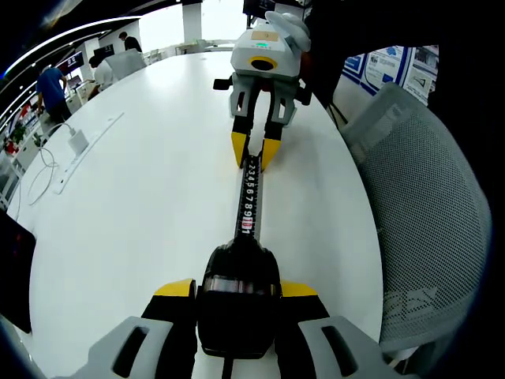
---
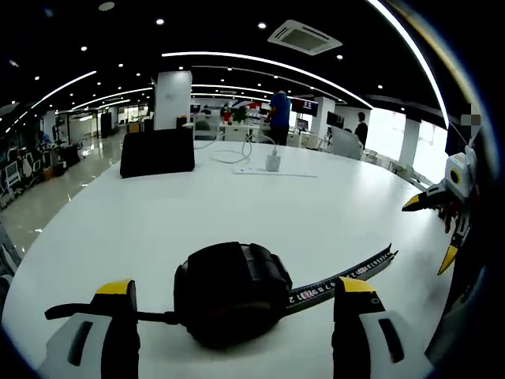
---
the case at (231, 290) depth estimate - 3.1 inches
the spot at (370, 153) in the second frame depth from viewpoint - 157.6 inches
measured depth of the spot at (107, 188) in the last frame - 12.6 inches
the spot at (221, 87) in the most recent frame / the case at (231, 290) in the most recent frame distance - 255.6 inches
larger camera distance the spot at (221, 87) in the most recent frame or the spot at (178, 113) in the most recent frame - the spot at (221, 87) in the most recent frame
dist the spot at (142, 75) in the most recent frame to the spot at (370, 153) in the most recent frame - 287.6 inches
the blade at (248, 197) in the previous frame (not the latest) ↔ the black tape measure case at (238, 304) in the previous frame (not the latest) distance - 5.7 inches
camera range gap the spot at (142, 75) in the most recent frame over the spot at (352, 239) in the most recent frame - 114.9 inches
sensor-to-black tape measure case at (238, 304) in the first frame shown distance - 2.7 inches
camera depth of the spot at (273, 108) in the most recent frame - 108.0 inches
